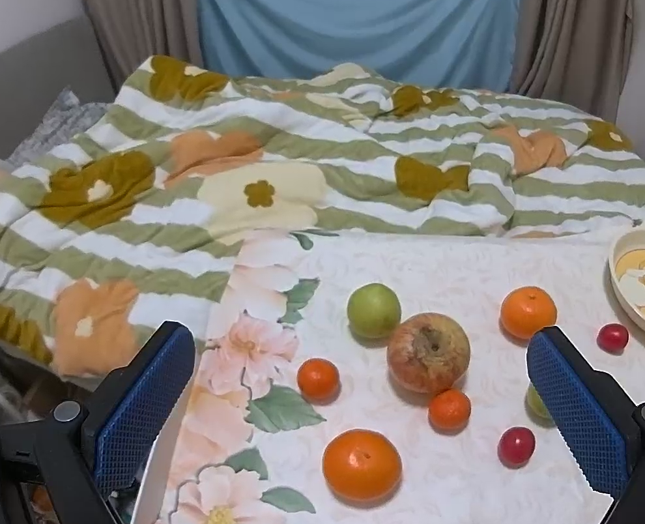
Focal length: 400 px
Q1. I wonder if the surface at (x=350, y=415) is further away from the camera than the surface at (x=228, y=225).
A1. no

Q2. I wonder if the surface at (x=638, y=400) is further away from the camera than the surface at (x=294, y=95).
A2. no

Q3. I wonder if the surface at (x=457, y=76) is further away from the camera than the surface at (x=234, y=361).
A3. yes

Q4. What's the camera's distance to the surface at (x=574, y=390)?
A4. Looks like 0.079 metres.

